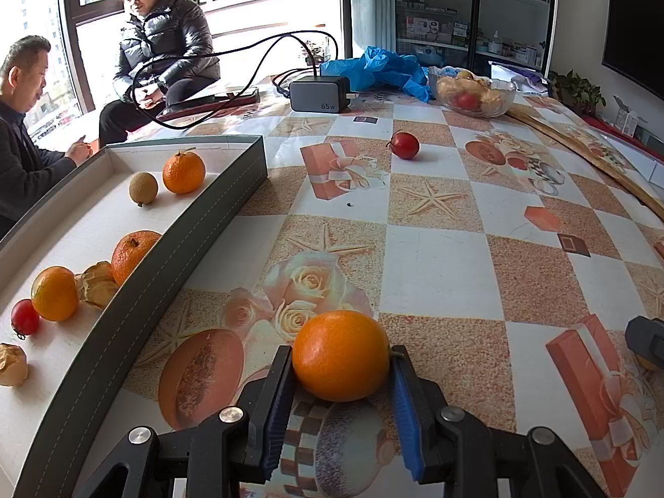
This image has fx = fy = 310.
Tell me if the orange seen at (341, 352) would slide into a 7 cm opening without touching the sides. Answer: yes
what is distance of the orange seen at (341, 352) to the camera
Answer in centimetres. Answer: I'd estimate 9.9 cm.
Which one is more in the foreground, the brown round fruit seen at (143, 187) or the red fruit seen at (403, 143)? Answer: the brown round fruit
